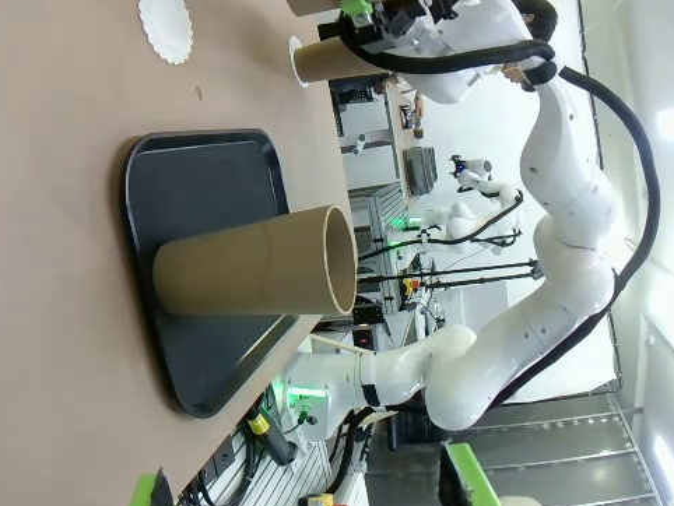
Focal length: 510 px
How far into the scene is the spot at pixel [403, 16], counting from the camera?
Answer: 48.2 centimetres
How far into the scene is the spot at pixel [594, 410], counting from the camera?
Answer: 416.0 centimetres
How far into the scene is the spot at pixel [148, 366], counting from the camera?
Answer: 39.3 centimetres
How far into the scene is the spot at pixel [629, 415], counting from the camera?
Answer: 408.9 centimetres
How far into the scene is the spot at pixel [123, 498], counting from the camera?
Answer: 33.4 centimetres
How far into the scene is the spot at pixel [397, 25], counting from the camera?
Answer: 48.7 centimetres
